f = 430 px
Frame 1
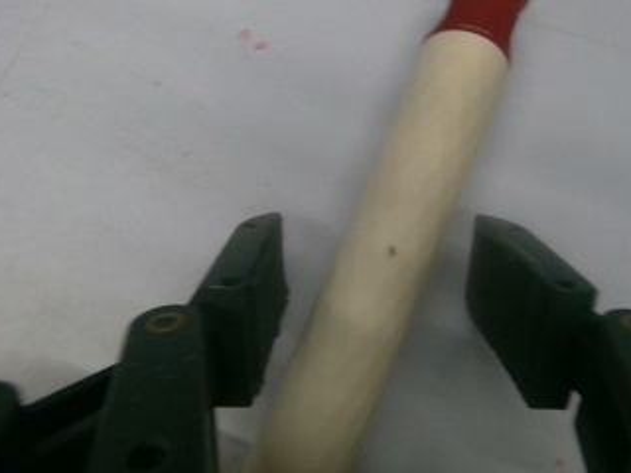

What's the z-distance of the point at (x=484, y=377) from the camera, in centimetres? 10.3 cm
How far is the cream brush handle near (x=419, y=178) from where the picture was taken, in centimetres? 10.2 cm
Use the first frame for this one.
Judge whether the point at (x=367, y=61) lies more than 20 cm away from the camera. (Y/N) N
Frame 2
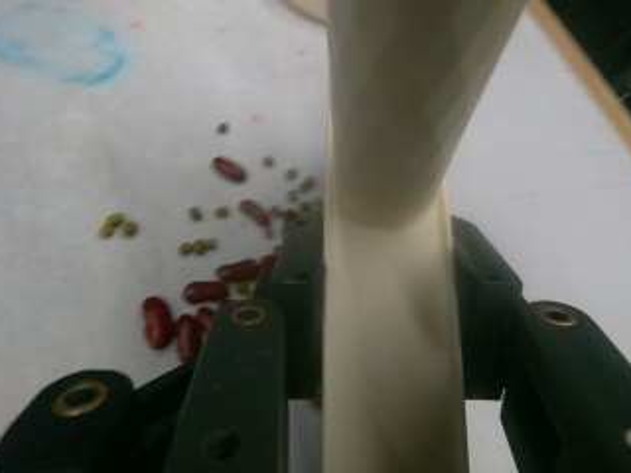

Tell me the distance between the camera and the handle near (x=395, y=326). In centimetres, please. 8.2 cm
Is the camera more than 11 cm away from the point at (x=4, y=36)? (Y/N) Y
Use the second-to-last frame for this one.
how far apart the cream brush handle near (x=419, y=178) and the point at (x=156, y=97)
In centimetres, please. 7.8 cm
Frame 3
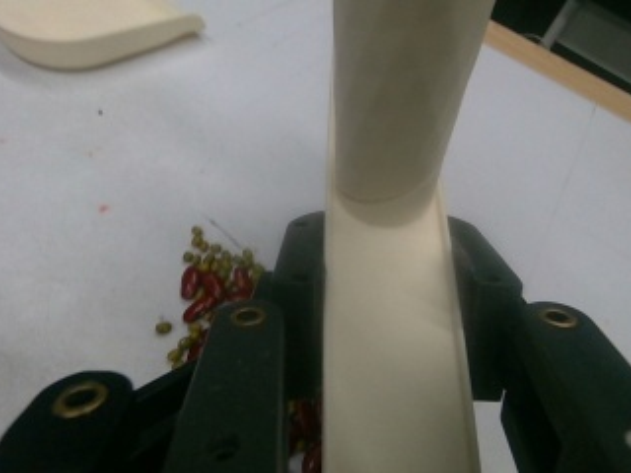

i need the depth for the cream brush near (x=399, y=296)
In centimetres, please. 8.6 cm
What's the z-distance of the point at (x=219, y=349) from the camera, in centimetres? 6.6 cm
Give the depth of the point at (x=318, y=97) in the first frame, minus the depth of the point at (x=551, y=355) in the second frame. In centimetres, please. 6.3 cm
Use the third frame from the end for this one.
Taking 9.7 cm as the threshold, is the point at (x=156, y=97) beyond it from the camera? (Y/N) Y
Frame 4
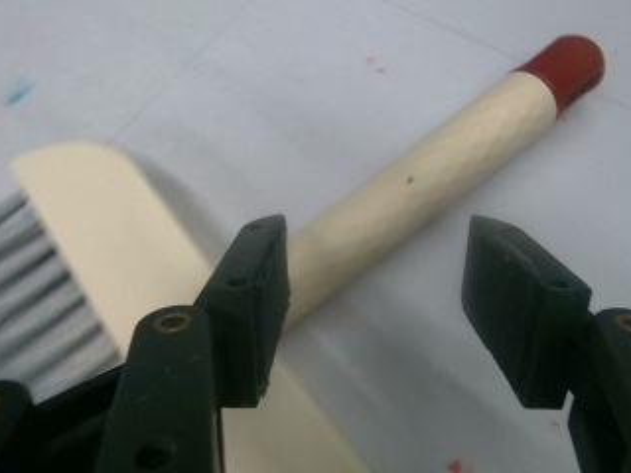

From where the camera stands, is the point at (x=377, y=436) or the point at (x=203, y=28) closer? The point at (x=377, y=436)
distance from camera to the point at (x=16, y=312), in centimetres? 13.9 cm
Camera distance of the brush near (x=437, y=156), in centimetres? 13.3 cm
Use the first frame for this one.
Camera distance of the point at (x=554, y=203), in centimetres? 11.3 cm
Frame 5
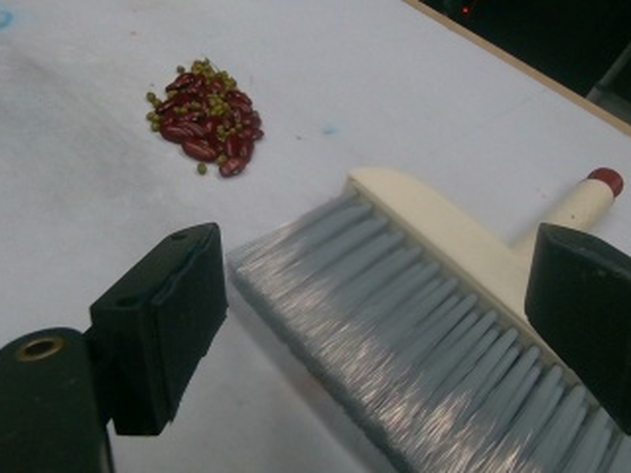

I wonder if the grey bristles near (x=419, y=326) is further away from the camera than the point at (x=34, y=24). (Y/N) N
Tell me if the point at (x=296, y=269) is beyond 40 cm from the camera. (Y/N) N
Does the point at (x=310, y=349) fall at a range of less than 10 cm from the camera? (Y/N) N
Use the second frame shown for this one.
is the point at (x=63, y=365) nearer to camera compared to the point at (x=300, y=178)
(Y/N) Y
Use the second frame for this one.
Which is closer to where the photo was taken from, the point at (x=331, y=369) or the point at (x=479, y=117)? The point at (x=331, y=369)
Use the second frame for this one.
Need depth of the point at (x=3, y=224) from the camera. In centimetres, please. 14.4 cm
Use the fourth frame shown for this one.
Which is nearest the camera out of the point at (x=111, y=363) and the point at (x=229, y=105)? The point at (x=111, y=363)
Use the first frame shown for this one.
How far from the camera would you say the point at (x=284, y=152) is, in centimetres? 11.9 cm
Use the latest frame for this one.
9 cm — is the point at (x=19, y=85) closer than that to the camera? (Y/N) N
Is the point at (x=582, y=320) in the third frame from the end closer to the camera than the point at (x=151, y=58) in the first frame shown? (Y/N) Y
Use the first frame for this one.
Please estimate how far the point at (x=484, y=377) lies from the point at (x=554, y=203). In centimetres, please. 5.1 cm
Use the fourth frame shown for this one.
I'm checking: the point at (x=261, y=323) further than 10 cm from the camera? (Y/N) N
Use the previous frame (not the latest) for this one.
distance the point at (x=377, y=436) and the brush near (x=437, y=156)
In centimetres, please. 8.5 cm
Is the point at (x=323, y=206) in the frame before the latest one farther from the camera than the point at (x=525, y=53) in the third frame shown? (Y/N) N
